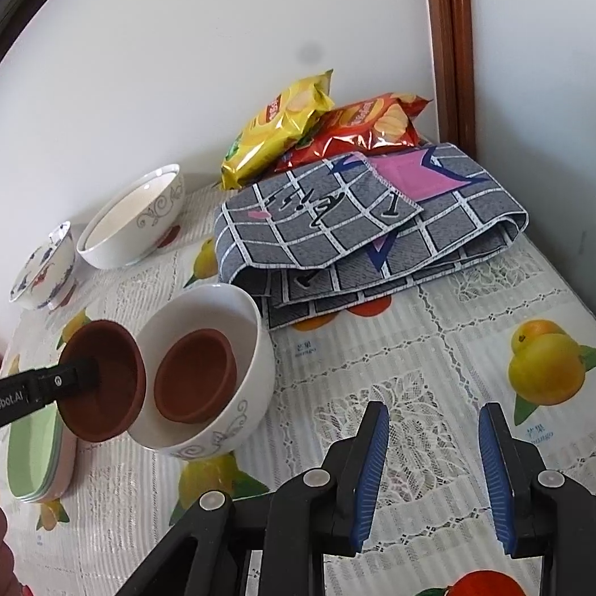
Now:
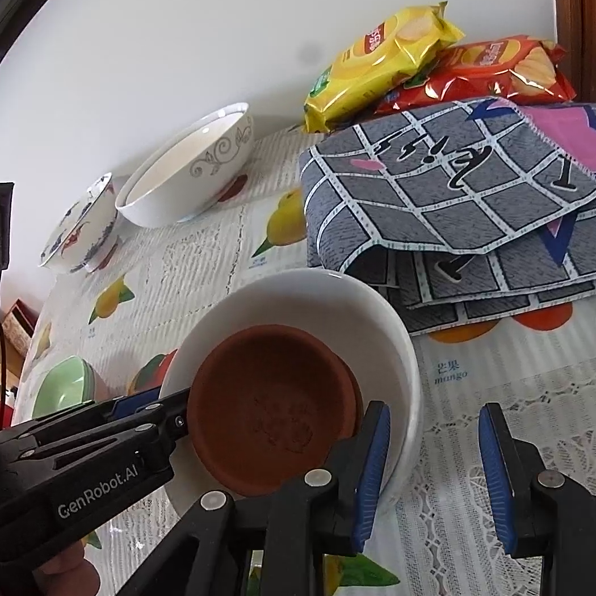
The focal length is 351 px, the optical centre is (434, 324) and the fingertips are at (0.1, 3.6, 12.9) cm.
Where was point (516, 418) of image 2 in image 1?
[344, 373]
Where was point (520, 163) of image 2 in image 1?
[363, 202]
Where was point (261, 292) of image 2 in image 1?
[179, 305]
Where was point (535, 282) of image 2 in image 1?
[359, 283]
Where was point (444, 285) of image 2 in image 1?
[298, 291]
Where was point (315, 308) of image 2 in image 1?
[213, 312]
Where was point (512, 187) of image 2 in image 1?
[353, 221]
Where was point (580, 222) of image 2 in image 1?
[399, 239]
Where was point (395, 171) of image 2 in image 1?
[276, 218]
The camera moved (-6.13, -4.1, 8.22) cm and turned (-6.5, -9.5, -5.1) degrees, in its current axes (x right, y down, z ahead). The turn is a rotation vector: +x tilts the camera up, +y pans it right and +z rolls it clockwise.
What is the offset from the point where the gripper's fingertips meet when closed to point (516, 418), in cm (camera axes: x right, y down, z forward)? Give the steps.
Match in image 1: (344, 373)
Lens distortion: small
Corrected for the turn = (344, 373) rotated by (6.5, 9.5, 5.1) degrees = (402, 327)
Parallax in x = 402 − 516 = -114 px
Pixels from centre = 402 − 434 = -32 px
Depth = (focal length × move right − pixels from centre × move ahead) / parallax = (351 × (-6.13) − (-32) × 8.22) / (-114) = (-2151.63 − (-263.04)) / (-114) = -1888.59 / (-114) = 16.6 cm
Right of the camera ≈ 4.1 cm
Down from the camera ≈ 4.7 cm
Offset = (right, down, depth) − fingertips = (4.1, 4.7, 16.6) − (0.1, 3.6, 12.9) = (4.0, 1.1, 3.7) cm
Would closing now pinch that exact spot? no
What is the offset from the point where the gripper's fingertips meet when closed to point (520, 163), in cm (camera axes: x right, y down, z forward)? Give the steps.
Match in image 1: (363, 202)
Lens distortion: too large to triangulate
Depth ≈ 21.3 cm
Right of the camera ≈ 5.8 cm
Down from the camera ≈ -10.8 cm
Offset = (right, down, depth) − fingertips = (5.8, -10.8, 21.3) − (0.1, 3.6, 12.9) = (5.7, -14.4, 8.4) cm
Would closing now pinch that exact spot? no
